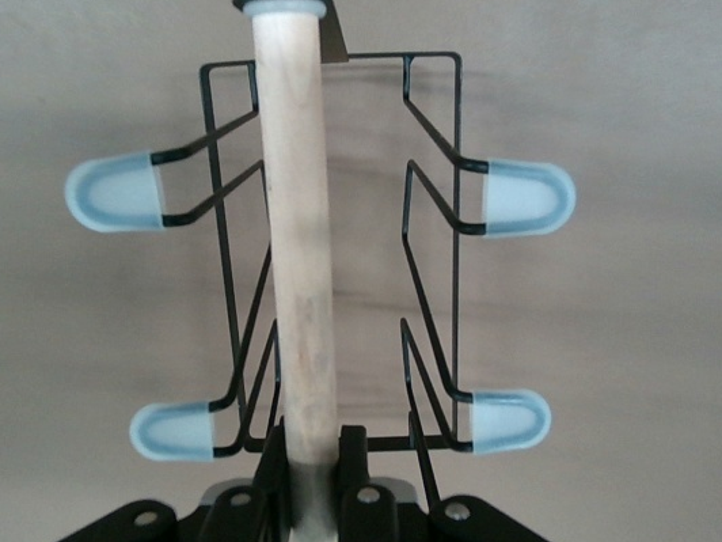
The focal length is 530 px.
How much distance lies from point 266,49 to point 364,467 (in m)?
0.103

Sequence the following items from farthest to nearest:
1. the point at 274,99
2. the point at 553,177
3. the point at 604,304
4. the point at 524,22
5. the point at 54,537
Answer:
the point at 54,537 > the point at 604,304 > the point at 524,22 > the point at 553,177 > the point at 274,99

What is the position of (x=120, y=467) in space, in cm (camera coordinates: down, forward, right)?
(15.3, 40.7, -18.7)

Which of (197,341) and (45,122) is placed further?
(197,341)

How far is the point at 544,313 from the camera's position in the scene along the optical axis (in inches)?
14.08

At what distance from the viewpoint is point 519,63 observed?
0.304 meters

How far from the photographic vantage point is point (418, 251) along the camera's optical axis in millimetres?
344

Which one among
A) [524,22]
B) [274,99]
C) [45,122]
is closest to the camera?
[274,99]

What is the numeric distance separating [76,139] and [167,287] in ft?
0.359

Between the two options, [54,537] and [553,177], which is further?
[54,537]

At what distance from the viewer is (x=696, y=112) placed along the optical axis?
0.313 metres

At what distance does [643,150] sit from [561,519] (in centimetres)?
28.6

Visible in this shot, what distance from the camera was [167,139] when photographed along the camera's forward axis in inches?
12.66

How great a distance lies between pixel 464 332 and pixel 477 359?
2.3 centimetres

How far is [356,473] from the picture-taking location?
0.435 feet

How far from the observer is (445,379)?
35.1 centimetres

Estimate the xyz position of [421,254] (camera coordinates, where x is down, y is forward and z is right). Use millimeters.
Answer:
(-11, 345, 39)

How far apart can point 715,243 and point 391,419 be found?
0.246 meters

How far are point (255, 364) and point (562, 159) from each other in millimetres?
241

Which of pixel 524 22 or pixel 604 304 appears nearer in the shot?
pixel 524 22

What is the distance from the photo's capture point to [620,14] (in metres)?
0.295

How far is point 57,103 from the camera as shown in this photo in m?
0.315

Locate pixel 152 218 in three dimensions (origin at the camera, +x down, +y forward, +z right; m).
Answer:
(-0.014, 0.137, -0.055)
